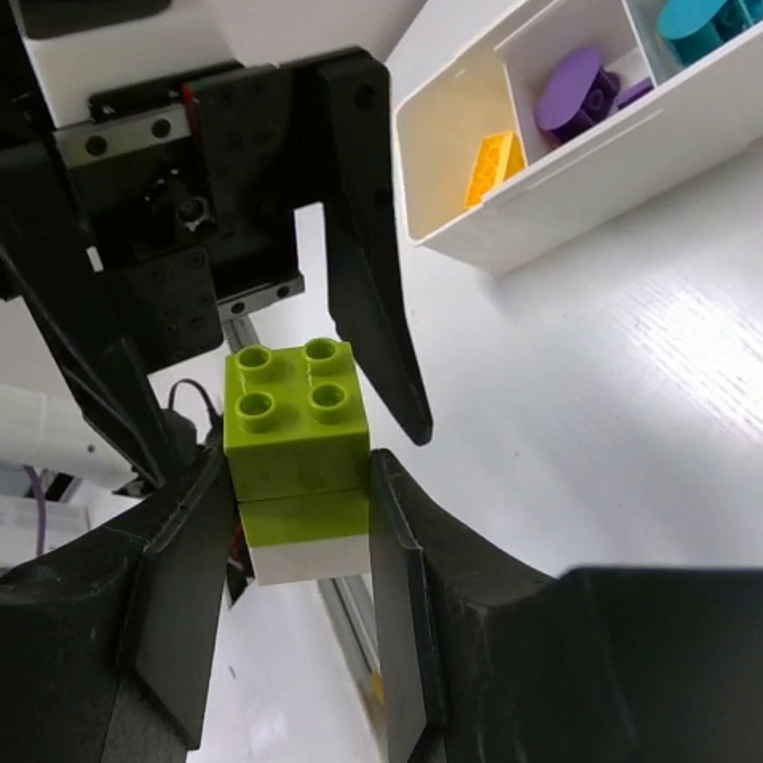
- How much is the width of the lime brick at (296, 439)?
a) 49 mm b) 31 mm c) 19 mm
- b
